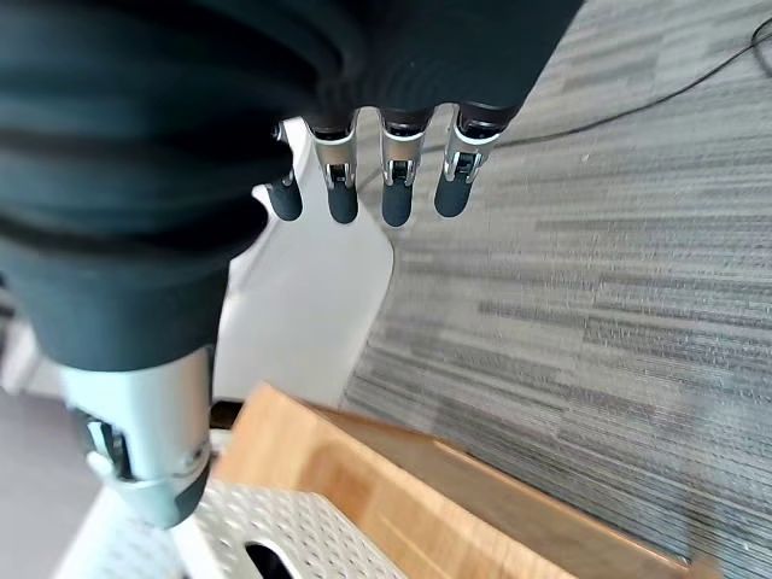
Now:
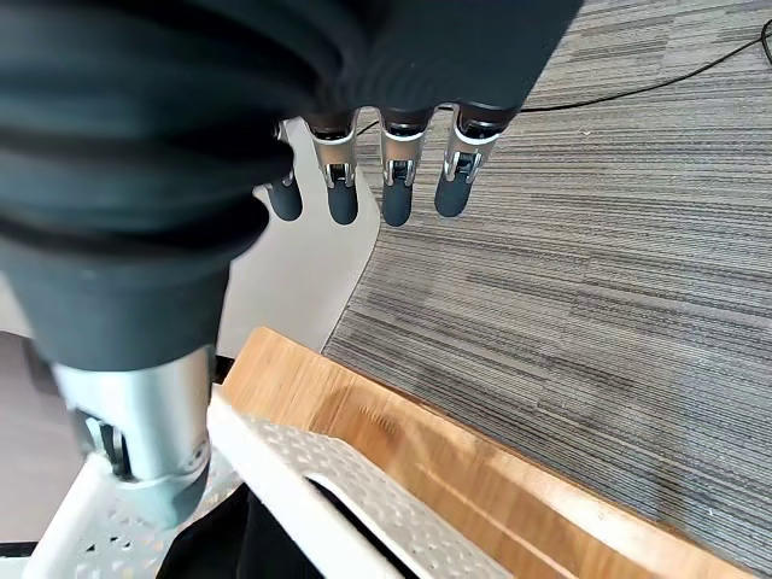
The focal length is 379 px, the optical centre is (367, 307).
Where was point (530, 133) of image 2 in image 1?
[530, 162]
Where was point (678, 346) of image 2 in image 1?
[698, 368]
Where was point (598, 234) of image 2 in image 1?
[605, 257]
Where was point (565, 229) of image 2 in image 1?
[571, 254]
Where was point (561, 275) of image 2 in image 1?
[571, 301]
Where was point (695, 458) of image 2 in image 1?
[725, 488]
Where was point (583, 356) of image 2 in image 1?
[600, 383]
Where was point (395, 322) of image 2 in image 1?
[412, 356]
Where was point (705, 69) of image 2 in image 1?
[699, 82]
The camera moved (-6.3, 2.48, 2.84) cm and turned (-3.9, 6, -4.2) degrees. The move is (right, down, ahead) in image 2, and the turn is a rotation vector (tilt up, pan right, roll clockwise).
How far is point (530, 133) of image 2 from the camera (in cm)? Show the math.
Match in image 1: (530, 162)
Lens distortion: small
Corrected for the turn = (530, 162) rotated by (3.9, -6, 4.2) degrees = (499, 149)
Shift in x = 499 − 530 = -31 px
Pixels from centre = 499 − 367 = 132 px
Depth = (focal length × move right − pixels from centre × move ahead) / shift = (379 × (-6.3) − 132 × 2.84) / (-31) = (-2387.7 − 374.88) / (-31) = -2762.58 / (-31) = 89.1 cm
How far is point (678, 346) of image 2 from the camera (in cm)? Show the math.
Match in image 1: (698, 368)
Lens distortion: small
Corrected for the turn = (698, 368) rotated by (3.9, -6, 4.2) degrees = (627, 359)
Shift in x = 627 − 678 = -51 px
Pixels from centre = 627 − 367 = 260 px
Depth = (focal length × move right − pixels from centre × move ahead) / shift = (379 × (-6.3) − 260 × 2.84) / (-51) = (-2387.7 − 738.4) / (-51) = -3126.1 / (-51) = 61.3 cm
